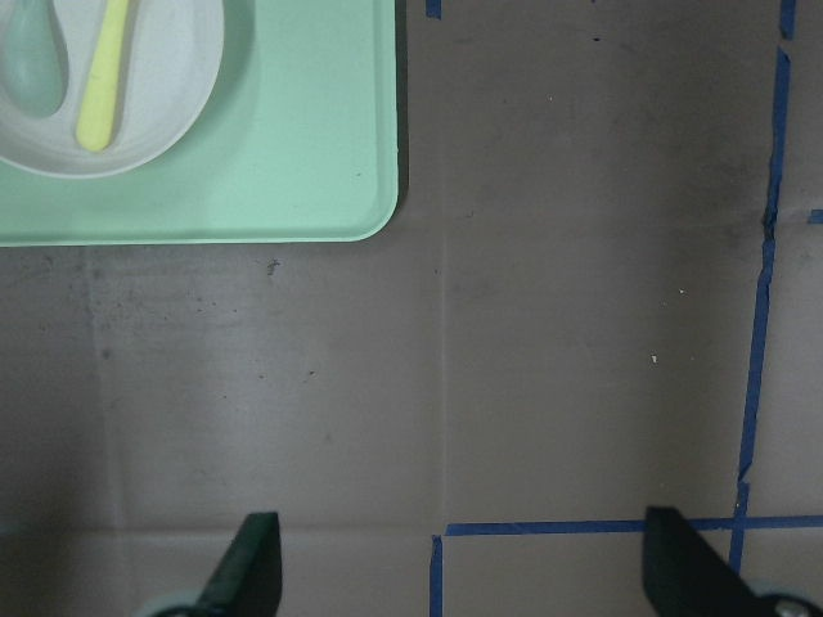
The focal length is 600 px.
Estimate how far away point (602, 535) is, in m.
0.469
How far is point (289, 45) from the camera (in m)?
0.393
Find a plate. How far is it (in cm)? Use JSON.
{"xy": [156, 104], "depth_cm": 39.8}
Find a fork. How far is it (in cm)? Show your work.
Position in the image: (104, 79)
Edge pixels: (88, 71), (120, 77)
Size in the image = sqrt((120 - 88)**2 + (77 - 71)**2) = 33 px
Real size ~ 2.2 cm
Distance from the camera = focal length * real size / size in the image = 600 * 2.2 / 33 = 40.0 cm
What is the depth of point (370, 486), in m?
0.457
